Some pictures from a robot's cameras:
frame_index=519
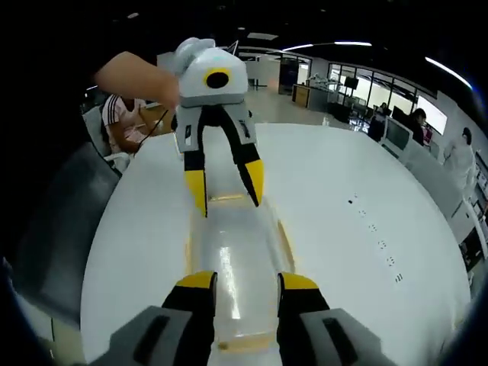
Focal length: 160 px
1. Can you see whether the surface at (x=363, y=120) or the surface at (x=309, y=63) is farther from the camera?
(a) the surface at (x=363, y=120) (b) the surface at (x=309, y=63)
(b) the surface at (x=309, y=63)
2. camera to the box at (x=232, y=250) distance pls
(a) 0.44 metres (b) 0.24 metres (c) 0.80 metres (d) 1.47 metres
(b) 0.24 metres
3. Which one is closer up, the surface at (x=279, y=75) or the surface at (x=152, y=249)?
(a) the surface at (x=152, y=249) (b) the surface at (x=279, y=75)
(a) the surface at (x=152, y=249)
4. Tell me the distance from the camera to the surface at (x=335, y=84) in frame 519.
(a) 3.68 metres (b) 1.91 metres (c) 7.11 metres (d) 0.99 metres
(a) 3.68 metres
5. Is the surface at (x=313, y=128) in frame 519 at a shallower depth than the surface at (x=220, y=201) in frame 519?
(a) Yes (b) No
(b) No
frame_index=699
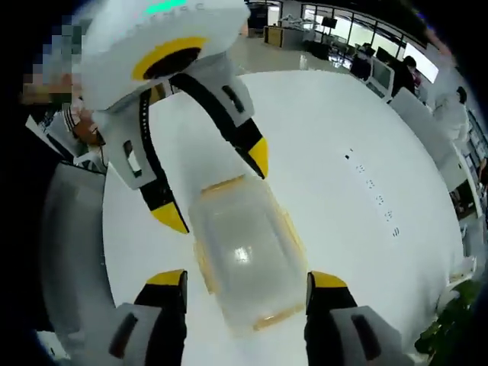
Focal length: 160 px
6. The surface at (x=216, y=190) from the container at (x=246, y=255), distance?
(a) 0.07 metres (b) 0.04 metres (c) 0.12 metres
(c) 0.12 metres
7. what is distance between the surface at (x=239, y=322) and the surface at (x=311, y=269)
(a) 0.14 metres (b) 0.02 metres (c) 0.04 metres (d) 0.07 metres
(a) 0.14 metres
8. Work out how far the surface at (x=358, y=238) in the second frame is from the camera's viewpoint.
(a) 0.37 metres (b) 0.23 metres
(b) 0.23 metres
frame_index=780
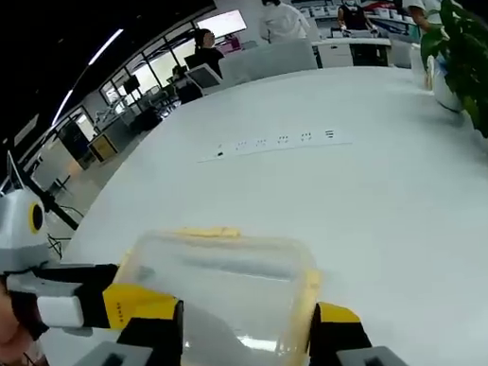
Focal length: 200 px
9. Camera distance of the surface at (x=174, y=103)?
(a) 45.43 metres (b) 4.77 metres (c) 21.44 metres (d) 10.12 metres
(b) 4.77 metres
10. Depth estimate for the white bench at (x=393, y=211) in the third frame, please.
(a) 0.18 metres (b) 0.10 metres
(a) 0.18 metres
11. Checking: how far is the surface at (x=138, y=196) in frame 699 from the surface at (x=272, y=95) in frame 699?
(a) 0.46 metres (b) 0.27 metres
(a) 0.46 metres
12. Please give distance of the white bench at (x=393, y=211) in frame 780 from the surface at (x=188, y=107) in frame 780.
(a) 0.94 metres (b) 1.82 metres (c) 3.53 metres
(a) 0.94 metres
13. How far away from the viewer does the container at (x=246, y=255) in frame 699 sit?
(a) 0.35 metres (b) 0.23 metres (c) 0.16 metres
(b) 0.23 metres
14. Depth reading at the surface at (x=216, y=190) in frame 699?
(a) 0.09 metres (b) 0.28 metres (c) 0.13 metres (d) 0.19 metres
(b) 0.28 metres
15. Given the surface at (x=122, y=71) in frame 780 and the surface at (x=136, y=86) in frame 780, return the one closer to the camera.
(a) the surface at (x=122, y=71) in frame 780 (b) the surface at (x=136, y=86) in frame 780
(b) the surface at (x=136, y=86) in frame 780
